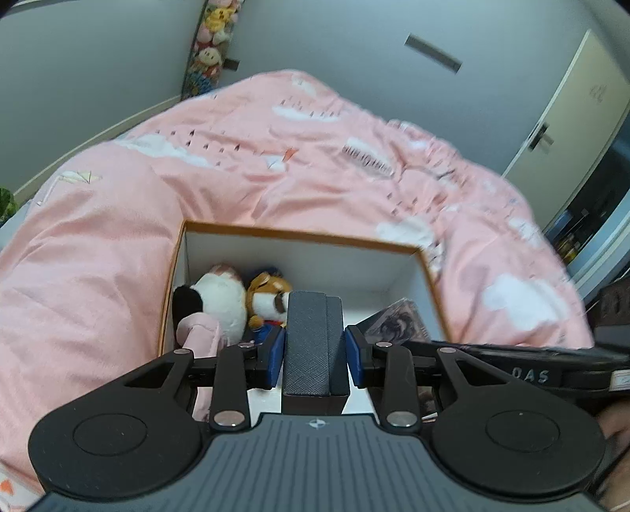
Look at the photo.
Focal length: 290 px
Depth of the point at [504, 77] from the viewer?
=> It's roughly 146.0 cm from the lens.
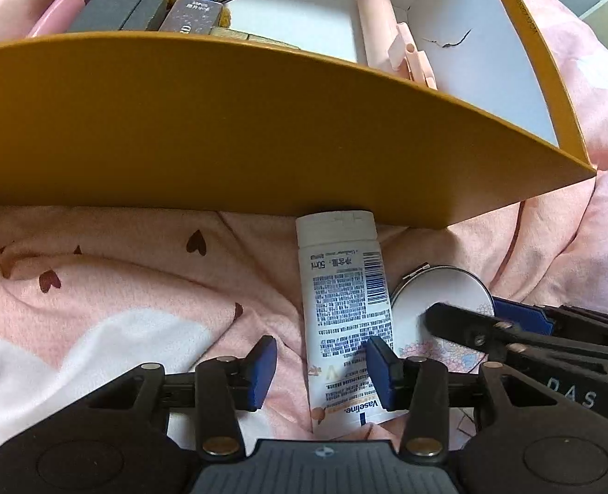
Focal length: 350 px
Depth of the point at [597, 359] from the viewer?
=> It's roughly 9.2 cm from the lens.
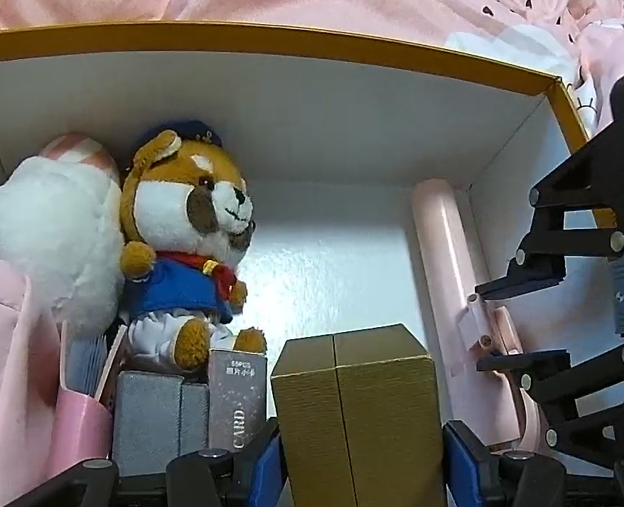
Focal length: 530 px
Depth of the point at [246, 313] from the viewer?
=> It's roughly 27.0 cm from the lens.
